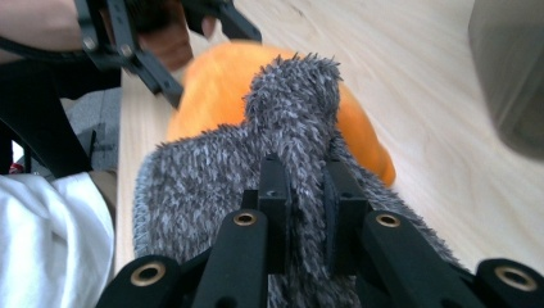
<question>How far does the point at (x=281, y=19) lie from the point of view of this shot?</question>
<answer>398 millimetres</answer>
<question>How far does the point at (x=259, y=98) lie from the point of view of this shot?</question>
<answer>95 millimetres</answer>
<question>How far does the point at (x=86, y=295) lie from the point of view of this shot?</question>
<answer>250 millimetres</answer>
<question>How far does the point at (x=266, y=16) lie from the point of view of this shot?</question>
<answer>415 millimetres</answer>
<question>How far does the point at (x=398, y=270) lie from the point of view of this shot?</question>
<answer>51 millimetres</answer>
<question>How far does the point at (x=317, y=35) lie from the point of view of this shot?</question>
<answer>353 millimetres</answer>
